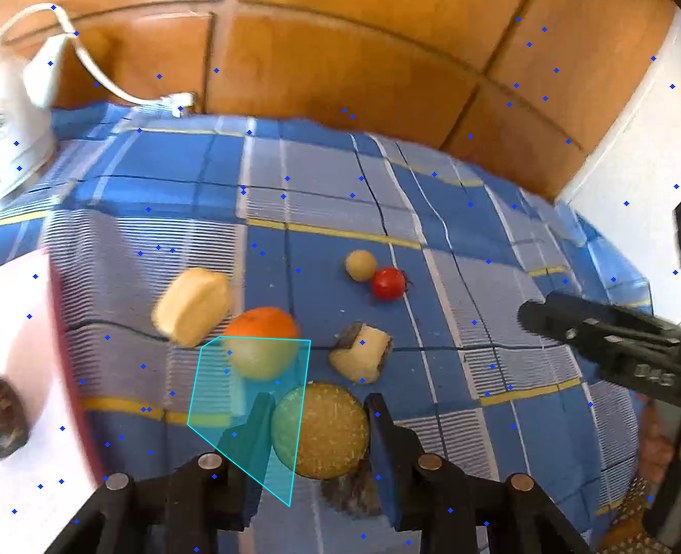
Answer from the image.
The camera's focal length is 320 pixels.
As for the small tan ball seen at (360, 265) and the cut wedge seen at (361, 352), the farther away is the small tan ball.
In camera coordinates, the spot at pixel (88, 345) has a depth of 0.13 m.
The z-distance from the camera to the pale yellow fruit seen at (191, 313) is 0.16 m.
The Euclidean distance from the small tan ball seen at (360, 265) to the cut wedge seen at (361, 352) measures 0.08 m.
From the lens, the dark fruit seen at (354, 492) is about 0.12 m away.
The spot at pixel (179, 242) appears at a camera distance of 0.21 m.
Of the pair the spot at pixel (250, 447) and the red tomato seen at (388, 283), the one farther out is the red tomato seen at (388, 283).
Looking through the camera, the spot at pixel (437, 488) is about 0.06 m away.
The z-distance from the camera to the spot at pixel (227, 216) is 0.24 m.
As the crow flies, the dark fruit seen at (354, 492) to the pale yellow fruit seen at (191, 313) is 0.13 m.
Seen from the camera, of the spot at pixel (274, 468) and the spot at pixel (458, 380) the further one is the spot at pixel (458, 380).
